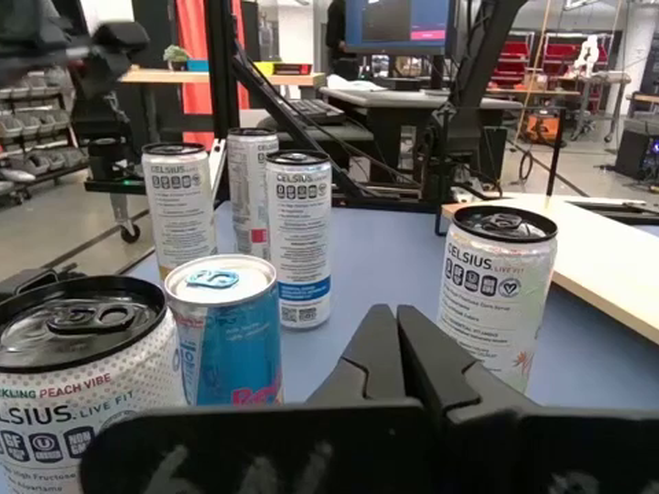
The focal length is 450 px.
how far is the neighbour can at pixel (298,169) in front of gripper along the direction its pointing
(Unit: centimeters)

26.1

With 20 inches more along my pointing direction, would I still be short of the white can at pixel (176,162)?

No.

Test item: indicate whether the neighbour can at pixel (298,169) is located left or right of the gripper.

left

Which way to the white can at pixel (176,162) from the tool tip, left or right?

left

